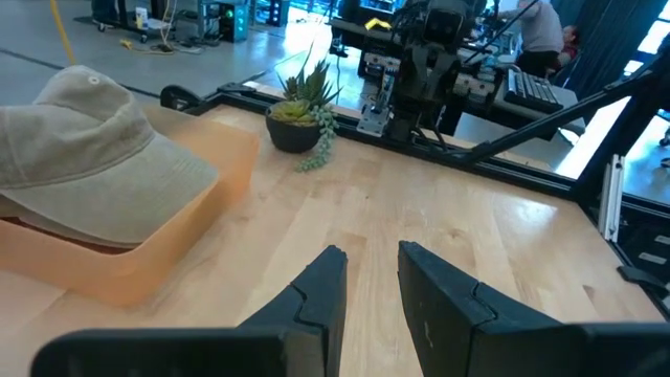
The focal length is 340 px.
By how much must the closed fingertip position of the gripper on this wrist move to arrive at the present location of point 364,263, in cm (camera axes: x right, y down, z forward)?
(2.0, 6.2, 27.4)

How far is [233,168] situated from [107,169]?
4.90 inches

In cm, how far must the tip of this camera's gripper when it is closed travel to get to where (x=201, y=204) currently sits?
26.2

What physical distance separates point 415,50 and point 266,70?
3749mm

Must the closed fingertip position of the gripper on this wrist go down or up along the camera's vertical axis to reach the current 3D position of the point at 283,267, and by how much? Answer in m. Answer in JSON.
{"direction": "down", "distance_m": 0.060}

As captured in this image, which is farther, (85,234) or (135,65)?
(135,65)

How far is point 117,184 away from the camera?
29.4cm

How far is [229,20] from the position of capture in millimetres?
4650

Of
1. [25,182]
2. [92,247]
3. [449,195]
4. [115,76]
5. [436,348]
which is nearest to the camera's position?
[436,348]

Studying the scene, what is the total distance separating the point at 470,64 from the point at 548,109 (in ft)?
1.922

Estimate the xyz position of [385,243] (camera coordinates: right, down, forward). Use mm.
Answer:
(59, 64, 420)

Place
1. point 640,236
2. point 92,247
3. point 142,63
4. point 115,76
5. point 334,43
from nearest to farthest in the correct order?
point 92,247
point 640,236
point 334,43
point 115,76
point 142,63

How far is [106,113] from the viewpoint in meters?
0.302

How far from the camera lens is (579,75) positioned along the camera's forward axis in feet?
12.412

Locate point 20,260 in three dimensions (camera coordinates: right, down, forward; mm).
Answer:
(-255, 55, 270)

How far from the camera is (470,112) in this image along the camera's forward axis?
3.126ft

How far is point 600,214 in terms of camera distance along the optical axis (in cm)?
56.8

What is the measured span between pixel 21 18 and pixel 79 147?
16.203 ft

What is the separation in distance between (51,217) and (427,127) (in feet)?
2.165

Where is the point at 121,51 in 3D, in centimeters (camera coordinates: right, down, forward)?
(-221.6, -143.9, 344.5)

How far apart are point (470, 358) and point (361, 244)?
0.351 meters

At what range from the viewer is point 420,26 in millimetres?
445

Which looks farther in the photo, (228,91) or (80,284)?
(228,91)

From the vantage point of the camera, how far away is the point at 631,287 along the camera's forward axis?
44.6 cm

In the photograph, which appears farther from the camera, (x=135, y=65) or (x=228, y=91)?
(x=135, y=65)

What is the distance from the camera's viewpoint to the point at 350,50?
109.7cm

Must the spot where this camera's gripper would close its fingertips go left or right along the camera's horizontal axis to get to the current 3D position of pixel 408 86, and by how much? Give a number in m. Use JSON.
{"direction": "right", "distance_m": 0.081}
